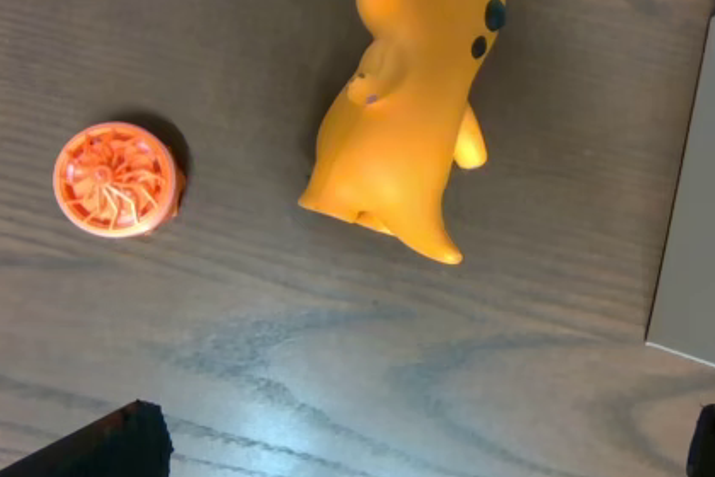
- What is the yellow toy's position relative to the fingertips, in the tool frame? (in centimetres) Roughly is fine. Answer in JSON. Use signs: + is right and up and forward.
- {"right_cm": -1, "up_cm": 2, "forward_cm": 15}
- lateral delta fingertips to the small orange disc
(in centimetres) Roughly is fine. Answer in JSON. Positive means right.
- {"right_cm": -14}
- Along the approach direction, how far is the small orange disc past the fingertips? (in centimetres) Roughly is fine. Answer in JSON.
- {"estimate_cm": 16}
